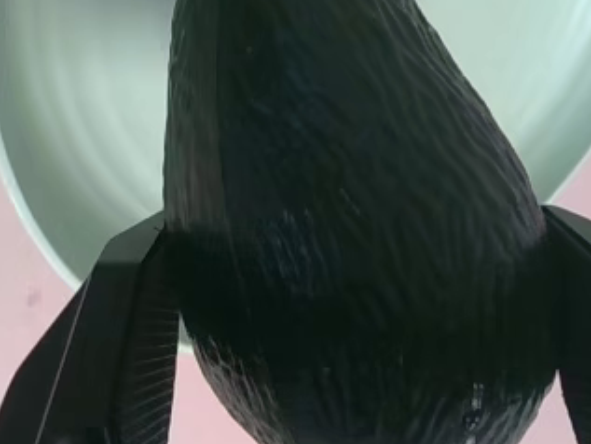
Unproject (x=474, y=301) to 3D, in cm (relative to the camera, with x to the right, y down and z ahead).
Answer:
(2.4, 1.0, 9.8)

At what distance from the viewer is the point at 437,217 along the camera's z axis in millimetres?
96

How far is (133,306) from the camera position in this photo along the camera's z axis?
0.317 feet

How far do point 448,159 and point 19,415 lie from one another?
0.201 ft

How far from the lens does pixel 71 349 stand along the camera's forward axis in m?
0.091

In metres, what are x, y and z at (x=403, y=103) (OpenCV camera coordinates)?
(0.014, -0.016, 0.097)

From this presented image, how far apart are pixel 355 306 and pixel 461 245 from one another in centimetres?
1.6

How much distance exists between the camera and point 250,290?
3.93 inches

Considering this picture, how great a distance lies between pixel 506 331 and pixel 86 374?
55 millimetres

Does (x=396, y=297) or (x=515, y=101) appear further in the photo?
(x=515, y=101)

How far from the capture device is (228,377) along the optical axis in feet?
0.360

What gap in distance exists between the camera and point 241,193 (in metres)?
0.098

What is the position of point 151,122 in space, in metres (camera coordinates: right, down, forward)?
(-0.034, -0.023, 0.171)

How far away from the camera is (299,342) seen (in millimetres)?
99

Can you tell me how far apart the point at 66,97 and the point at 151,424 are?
3.32 inches

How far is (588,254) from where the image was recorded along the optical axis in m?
0.104

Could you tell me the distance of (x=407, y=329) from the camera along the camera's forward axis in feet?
0.315

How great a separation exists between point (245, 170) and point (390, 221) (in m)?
0.020

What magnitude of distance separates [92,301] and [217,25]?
0.133ft

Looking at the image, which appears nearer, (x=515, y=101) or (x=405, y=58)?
(x=405, y=58)

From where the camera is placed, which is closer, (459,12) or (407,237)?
(407,237)
